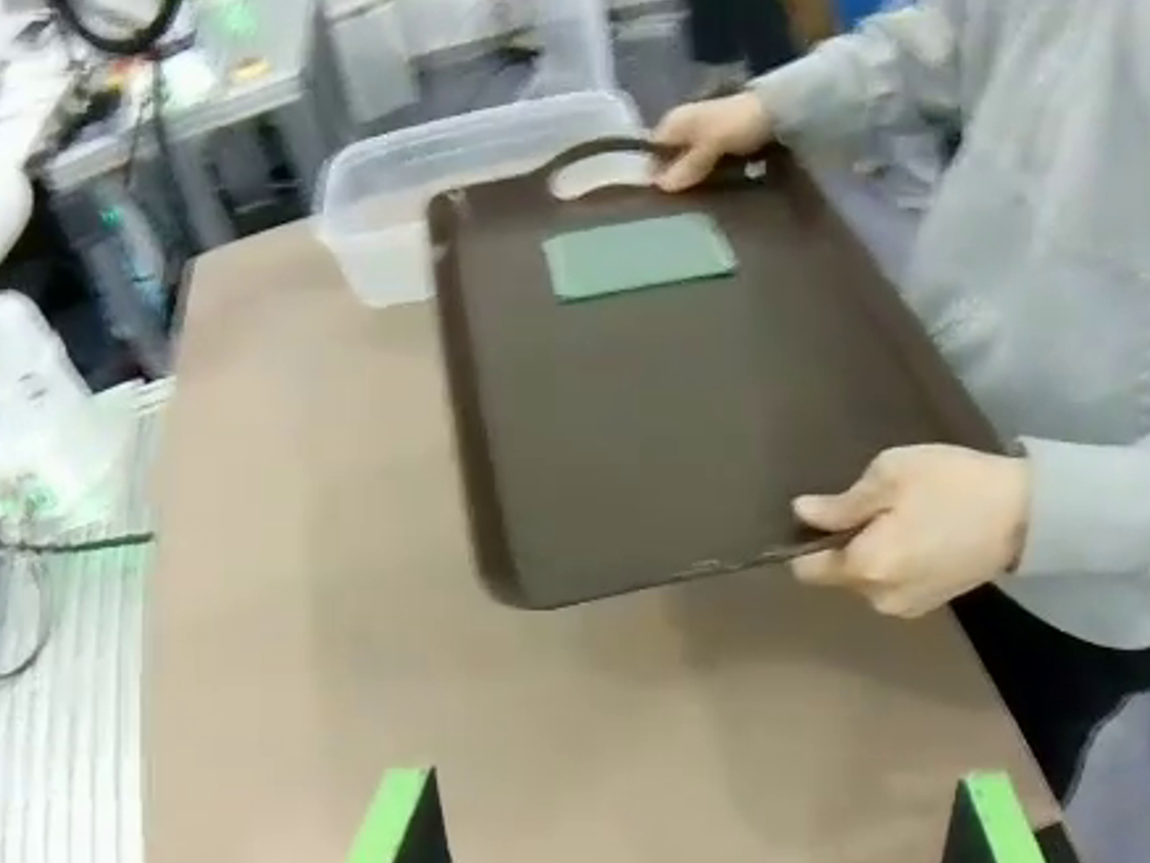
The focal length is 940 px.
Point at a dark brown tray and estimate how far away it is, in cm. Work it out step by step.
Position in the image: (643, 432)
Edges: (451, 400), (904, 305)
Size in the image = sqrt((904 - 451)**2 + (400 - 305)**2) = 463 px
Actual size ~ 28.3 cm
Distance from the camera = focal length * actual size / size in the image = 940 * 28.3 / 463 = 57.5 cm
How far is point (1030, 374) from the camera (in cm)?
54.7
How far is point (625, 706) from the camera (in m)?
0.621
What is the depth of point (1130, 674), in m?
0.697
